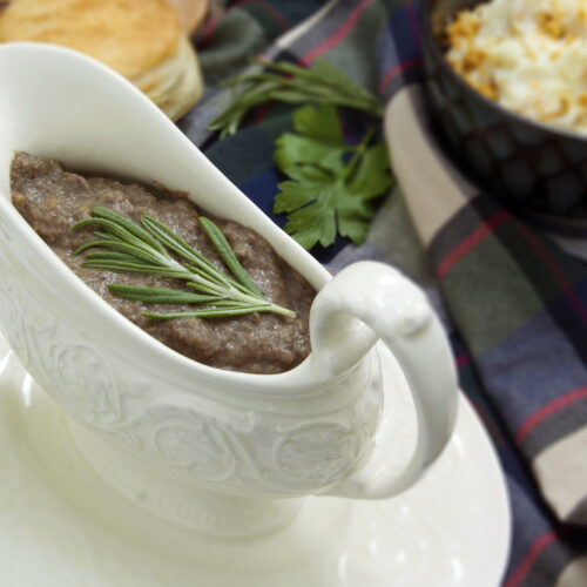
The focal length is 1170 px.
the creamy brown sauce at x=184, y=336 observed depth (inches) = 14.7
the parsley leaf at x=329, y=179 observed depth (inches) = 17.7
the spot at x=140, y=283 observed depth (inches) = 15.0
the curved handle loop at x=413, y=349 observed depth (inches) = 13.1
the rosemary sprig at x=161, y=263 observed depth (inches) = 14.9
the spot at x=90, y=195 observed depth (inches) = 15.4
